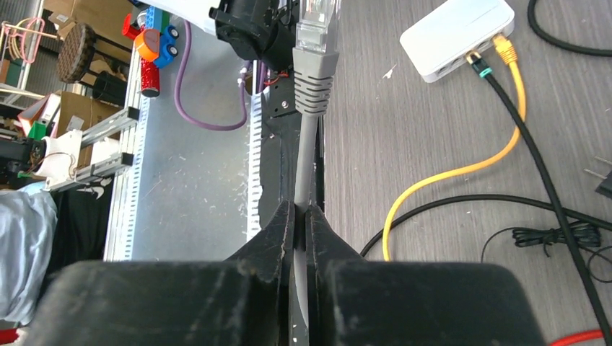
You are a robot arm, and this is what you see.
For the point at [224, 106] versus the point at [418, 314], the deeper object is the point at [224, 106].
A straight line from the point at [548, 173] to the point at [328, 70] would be 26.8 centimeters long.
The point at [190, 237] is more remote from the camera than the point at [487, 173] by 24.4 centimeters.
